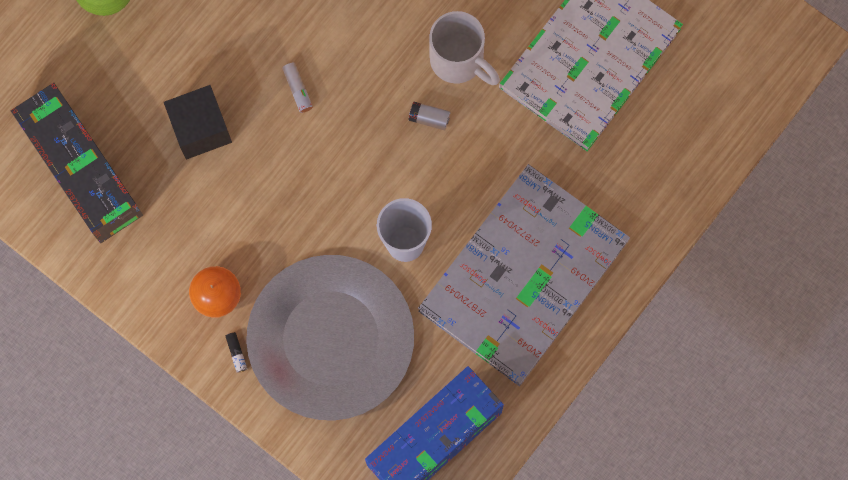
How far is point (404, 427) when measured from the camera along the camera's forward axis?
7.894ft

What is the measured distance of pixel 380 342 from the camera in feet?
8.254

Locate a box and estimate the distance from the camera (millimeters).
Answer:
(437,430), 2405 millimeters

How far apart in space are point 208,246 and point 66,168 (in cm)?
20.6

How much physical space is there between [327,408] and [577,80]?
53.5cm

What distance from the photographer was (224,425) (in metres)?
3.283

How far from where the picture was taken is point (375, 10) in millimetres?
2615

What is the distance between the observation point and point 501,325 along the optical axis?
2.500 metres

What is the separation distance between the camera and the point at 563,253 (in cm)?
251.9

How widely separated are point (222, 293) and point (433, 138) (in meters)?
0.347

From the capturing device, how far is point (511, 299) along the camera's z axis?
250.7 cm

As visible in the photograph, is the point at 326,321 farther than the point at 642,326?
No

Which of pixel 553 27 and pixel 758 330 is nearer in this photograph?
pixel 553 27

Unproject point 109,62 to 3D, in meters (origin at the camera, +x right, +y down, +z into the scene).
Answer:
(-0.414, -0.234, 2.603)

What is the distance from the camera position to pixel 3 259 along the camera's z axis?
10.977 ft

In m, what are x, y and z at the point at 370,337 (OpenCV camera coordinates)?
(-0.068, 0.124, 2.518)

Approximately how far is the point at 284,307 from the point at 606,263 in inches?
16.32
